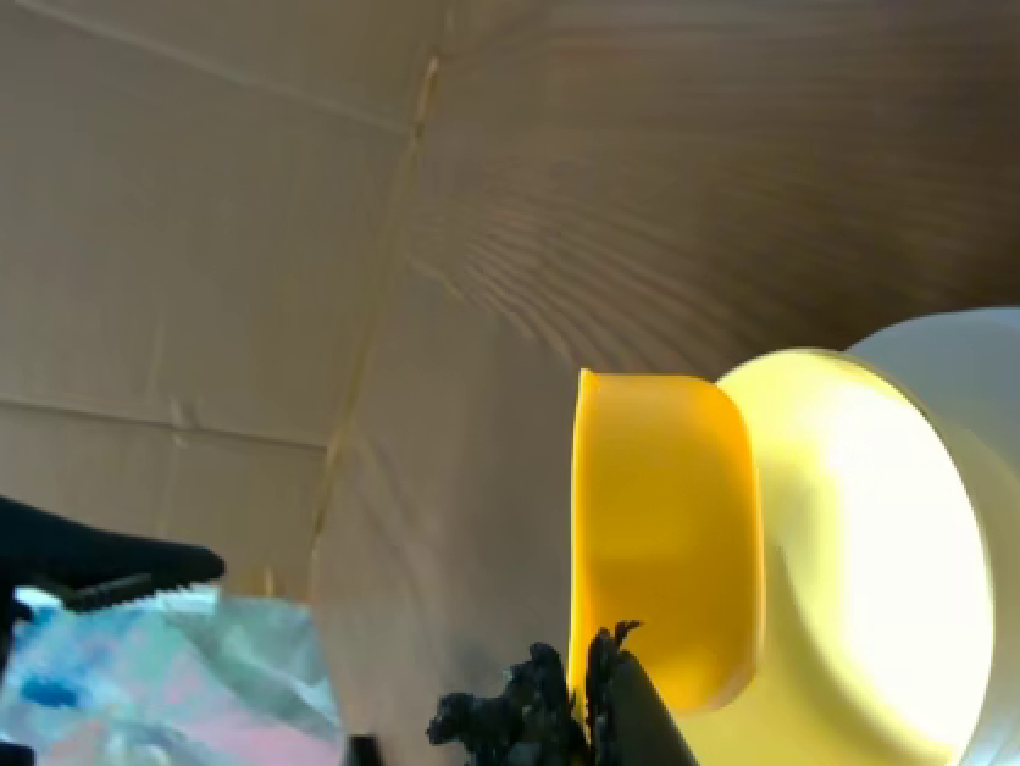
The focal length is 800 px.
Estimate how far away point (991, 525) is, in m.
0.155
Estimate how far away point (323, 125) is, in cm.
83.9
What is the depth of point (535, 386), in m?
0.516
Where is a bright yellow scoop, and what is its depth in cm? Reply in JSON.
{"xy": [667, 511], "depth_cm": 12.8}
